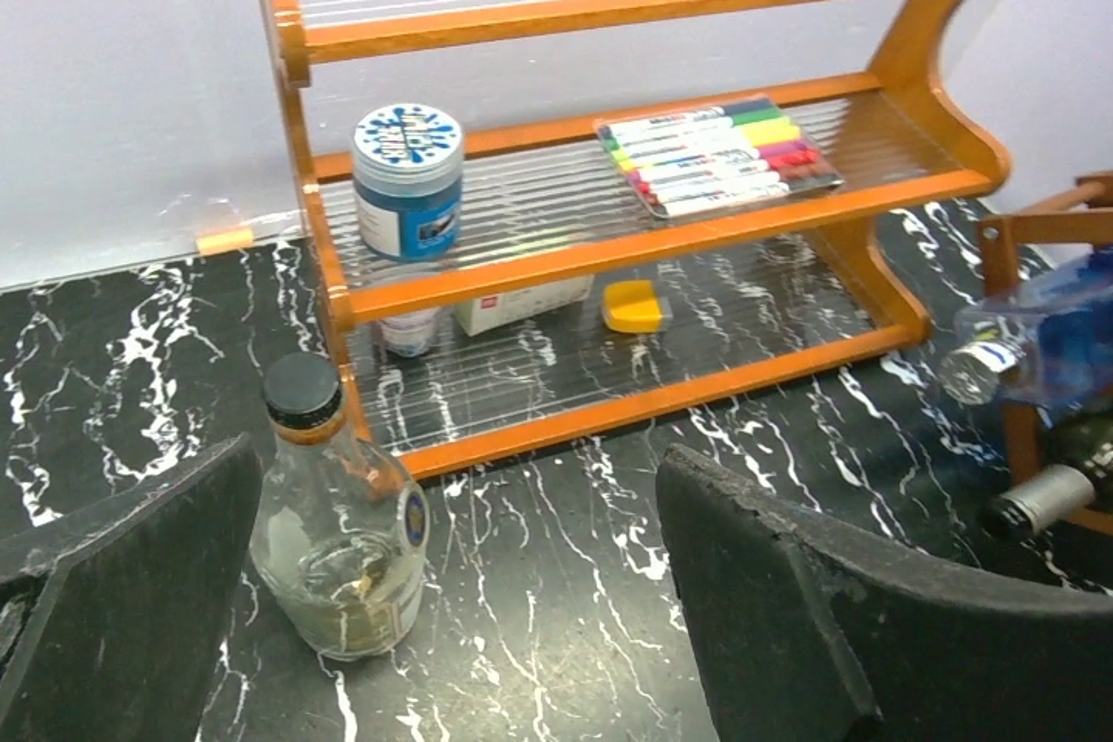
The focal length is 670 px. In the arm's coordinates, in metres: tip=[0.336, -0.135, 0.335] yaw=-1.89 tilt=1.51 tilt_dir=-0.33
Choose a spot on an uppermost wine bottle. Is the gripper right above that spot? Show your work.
Uppermost wine bottle: at (1042, 354)
Going straight down, the gripper lands at: (425, 713)
Offset right in the image ≈ 0.355 m
Offset up in the image ≈ 0.166 m
Image right, in the arm's axes = (cos(yaw), sin(yaw)) = (cos(-1.89), sin(-1.89)) = (-0.314, -0.949)
Image up, in the arm's axes = (-sin(yaw), cos(yaw)) = (0.949, -0.314)
Move = offset right * image right + offset up * image up = 0.355 * (-0.314, -0.949) + 0.166 * (0.949, -0.314) = (0.046, -0.389) m
New position = tip + move = (0.336, -0.135) + (0.046, -0.389) = (0.382, -0.524) m
Length of the move = sqrt(0.046^2 + (-0.389)^2) = 0.392 m
Lined up (within 0.02 m)? 0.392 >= 0.02, so no
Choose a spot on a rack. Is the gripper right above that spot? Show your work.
Rack: at (555, 228)
Going straight down, the gripper lands at: (425, 713)
Offset right in the image ≈ 0.072 m
Offset up in the image ≈ 0.259 m
Image right, in the arm's axes = (cos(yaw), sin(yaw)) = (cos(-1.89), sin(-1.89)) = (-0.314, -0.949)
Image up, in the arm's axes = (-sin(yaw), cos(yaw)) = (0.949, -0.314)
Move = offset right * image right + offset up * image up = 0.072 * (-0.314, -0.949) + 0.259 * (0.949, -0.314) = (0.223, -0.150) m
New position = tip + move = (0.336, -0.135) + (0.223, -0.150) = (0.559, -0.285) m
Length of the move = sqrt(0.223^2 + (-0.150)^2) = 0.269 m
Lined up (within 0.02 m)? 0.269 >= 0.02, so no
